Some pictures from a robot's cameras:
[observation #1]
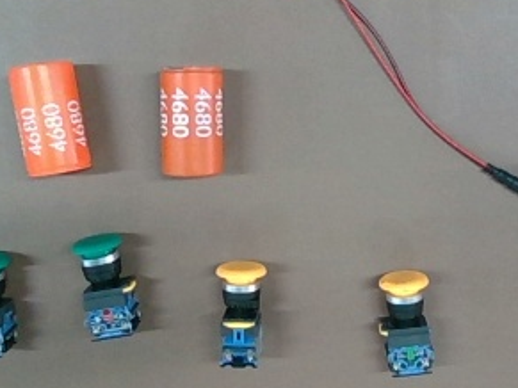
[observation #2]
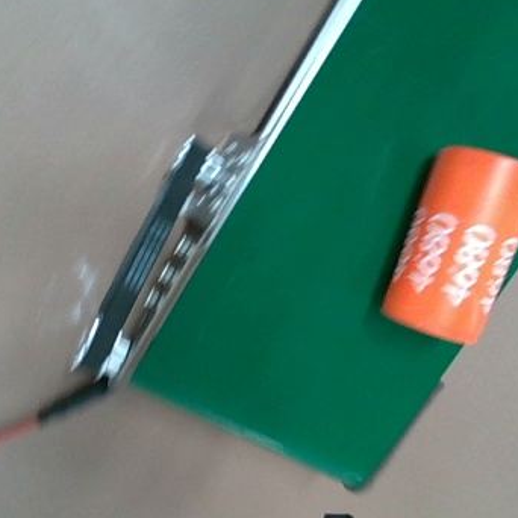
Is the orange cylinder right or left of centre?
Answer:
right
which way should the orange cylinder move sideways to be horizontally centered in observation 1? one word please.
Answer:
right
